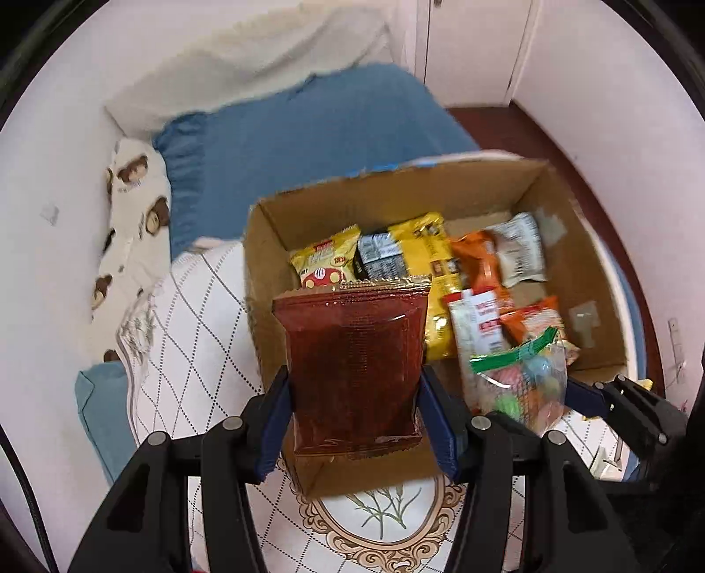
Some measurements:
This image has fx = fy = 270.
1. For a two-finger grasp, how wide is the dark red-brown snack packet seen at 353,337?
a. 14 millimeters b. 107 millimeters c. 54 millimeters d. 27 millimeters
c
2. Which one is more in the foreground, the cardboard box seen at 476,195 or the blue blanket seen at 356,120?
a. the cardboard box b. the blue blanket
a
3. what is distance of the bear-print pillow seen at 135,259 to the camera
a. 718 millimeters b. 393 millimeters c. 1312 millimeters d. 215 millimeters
a
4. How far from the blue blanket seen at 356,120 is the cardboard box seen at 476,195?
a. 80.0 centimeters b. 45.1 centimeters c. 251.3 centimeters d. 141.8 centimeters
a
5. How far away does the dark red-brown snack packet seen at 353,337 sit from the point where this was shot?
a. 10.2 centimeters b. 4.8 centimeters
a
